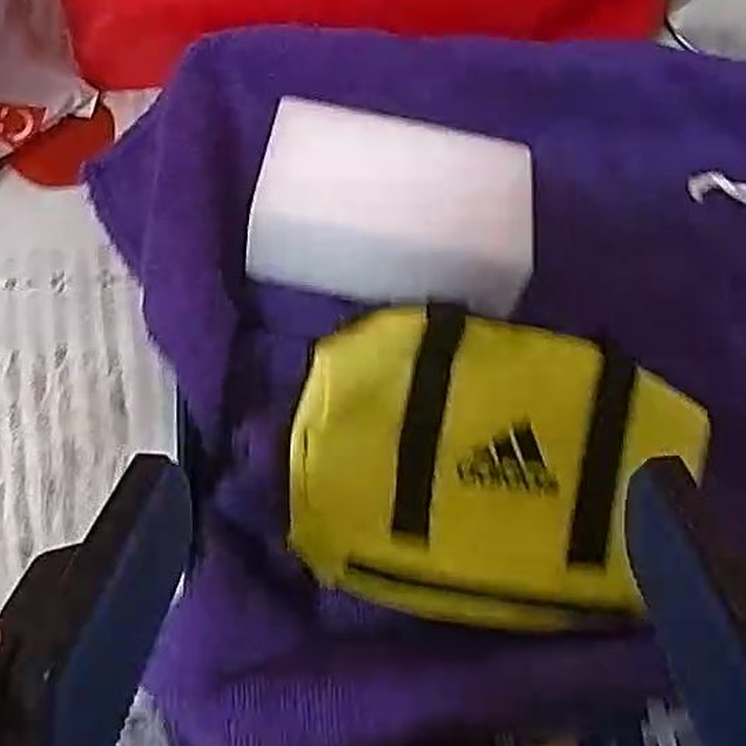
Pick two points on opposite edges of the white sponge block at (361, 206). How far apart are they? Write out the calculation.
Physical span ~ 8.1 cm
Edge pixels: (256, 186), (533, 240)
Span in the image = sqrt((533 - 256)**2 + (240 - 186)**2) = 282 px
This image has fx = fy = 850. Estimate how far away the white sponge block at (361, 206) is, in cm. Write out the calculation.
Distance from the camera = focal length * physical span / span in the image = 850 * 8.1 / 282 = 24.4 cm
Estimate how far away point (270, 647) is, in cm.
17.6
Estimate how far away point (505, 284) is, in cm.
24.3
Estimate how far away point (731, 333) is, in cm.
27.5
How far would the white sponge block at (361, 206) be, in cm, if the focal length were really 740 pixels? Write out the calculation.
Distance from the camera = focal length * physical span / span in the image = 740 * 8.1 / 282 = 21.3 cm
